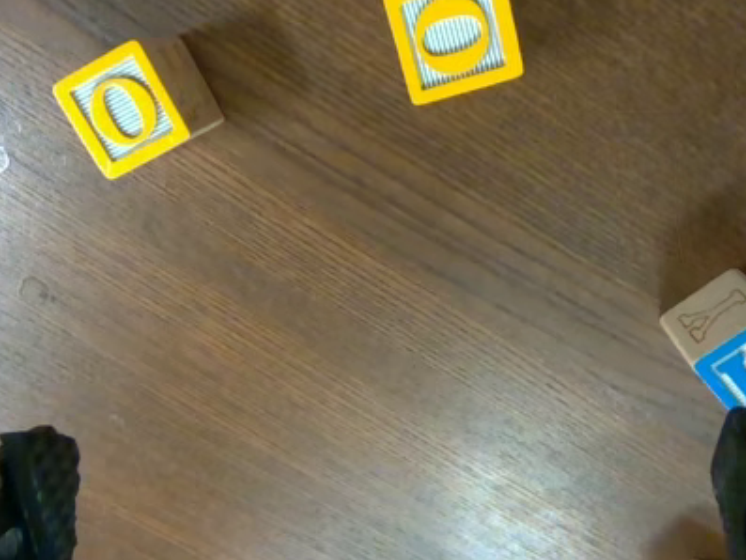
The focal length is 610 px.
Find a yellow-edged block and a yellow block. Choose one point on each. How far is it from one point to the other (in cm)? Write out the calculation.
Yellow-edged block: pixel (136, 100), depth ≈ 16.9 cm
Yellow block: pixel (448, 4), depth ≈ 15.3 cm
Difference in the image plane ≈ 8.7 cm
Depth difference = 16.9 - 15.3 = 1.6 cm
Distance = √(difference in the image plane² + depth difference²) = √(8.7² + 1.6²) = 8.8 cm
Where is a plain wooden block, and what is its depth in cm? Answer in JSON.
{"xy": [737, 335], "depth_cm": 17.7}
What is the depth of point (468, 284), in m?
0.212
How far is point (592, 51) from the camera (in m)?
0.182
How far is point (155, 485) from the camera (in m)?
0.257
